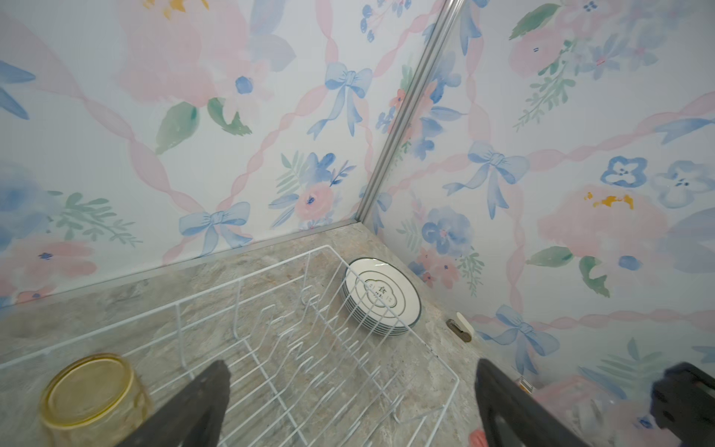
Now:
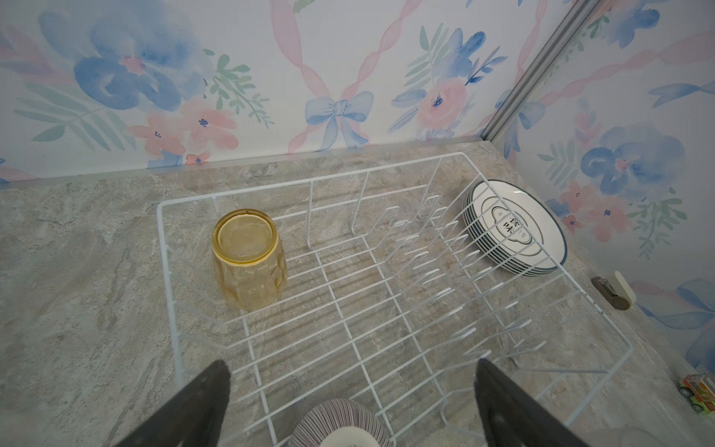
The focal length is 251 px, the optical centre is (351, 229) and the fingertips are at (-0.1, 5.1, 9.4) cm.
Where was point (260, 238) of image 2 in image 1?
[114, 380]
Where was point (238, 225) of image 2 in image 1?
[83, 373]
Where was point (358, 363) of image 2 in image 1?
out of view
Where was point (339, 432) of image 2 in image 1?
out of view
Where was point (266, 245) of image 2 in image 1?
[119, 388]
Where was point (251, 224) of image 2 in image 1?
[101, 368]
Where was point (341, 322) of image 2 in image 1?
[220, 443]
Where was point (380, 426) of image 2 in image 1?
out of view
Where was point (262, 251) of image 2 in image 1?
[113, 396]
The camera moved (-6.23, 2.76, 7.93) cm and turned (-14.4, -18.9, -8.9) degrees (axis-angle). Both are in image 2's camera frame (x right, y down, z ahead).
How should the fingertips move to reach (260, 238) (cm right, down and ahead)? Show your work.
Same point in image 1: (114, 380)
Lens distortion: small, but non-square pixels can throw off triangulation
Depth by eye ≈ 25.6 cm
Right of the camera = (x − centre x) × depth ÷ focal length = (260 − 351) × 25.6 ÷ 251 = -9.3 cm
Down from the camera = (y − centre y) × depth ÷ focal length = (238 − 229) × 25.6 ÷ 251 = 0.9 cm
Offset = (right, down, depth) − fingertips = (-9.3, 0.9, 25.6) − (-0.1, 5.1, 9.4) = (-9.2, -4.2, 16.2) cm
Is that point where the fingertips would close? no
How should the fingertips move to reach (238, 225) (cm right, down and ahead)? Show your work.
Same point in image 1: (83, 373)
Lens distortion: small, but non-square pixels can throw off triangulation
Depth by eye ≈ 25.8 cm
Right of the camera = (x − centre x) × depth ÷ focal length = (238 − 351) × 25.8 ÷ 251 = -11.6 cm
Down from the camera = (y − centre y) × depth ÷ focal length = (225 − 229) × 25.8 ÷ 251 = -0.4 cm
Offset = (right, down, depth) − fingertips = (-11.6, -0.4, 25.8) − (-0.1, 5.1, 9.4) = (-11.5, -5.5, 16.4) cm
Is that point where the fingertips would close? no
